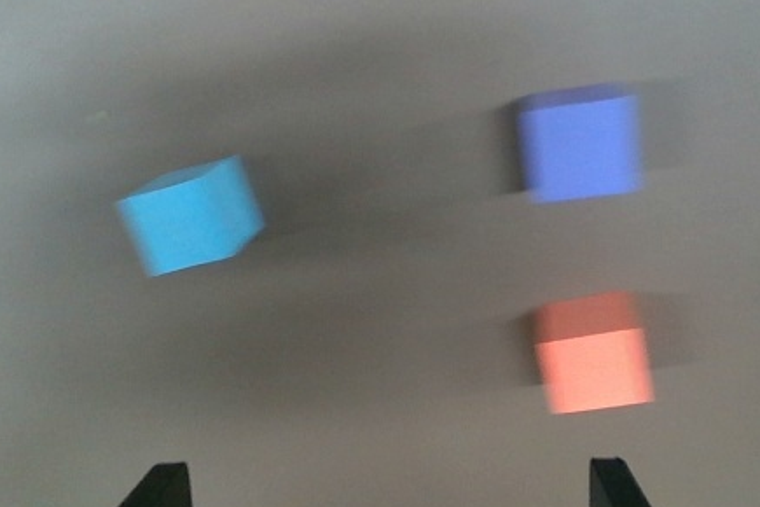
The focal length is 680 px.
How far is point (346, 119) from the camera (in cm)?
49.0
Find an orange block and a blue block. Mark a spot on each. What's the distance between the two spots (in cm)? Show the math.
Orange block: at (593, 354), depth: about 46.9 cm
Blue block: at (193, 217), depth: about 45.8 cm
Gap in the image plane: about 29.0 cm
Depth gap = 46.9 - 45.8 = 1.1 cm
Straight-line distance = sqrt(gap in the image plane^2 + depth gap^2) = sqrt(29.0^2 + 1.1^2) = 29.0 cm
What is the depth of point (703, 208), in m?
0.484
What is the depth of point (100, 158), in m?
0.524
